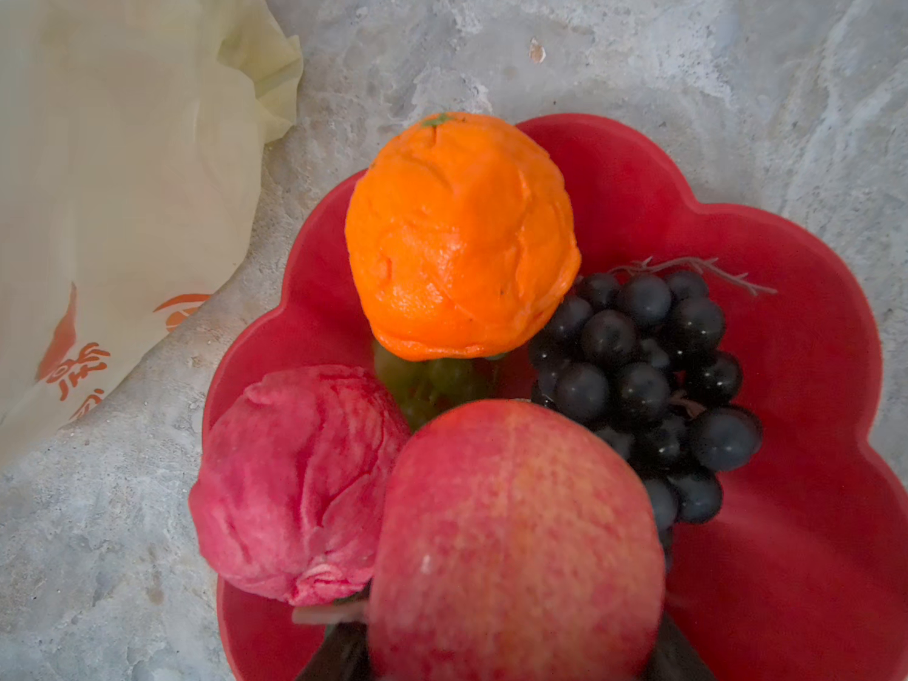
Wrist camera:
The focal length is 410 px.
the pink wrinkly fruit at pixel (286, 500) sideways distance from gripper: left by 2.1 inches
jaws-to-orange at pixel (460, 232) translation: left by 0.4 inches, up by 2.6 inches, forward by 1.6 inches
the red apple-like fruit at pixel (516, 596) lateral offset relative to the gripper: right by 0.1 inches
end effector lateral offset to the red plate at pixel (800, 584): right by 4.1 inches
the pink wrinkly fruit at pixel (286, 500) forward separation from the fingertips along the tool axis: 0.5 inches
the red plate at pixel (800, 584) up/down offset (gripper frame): down by 1.7 inches
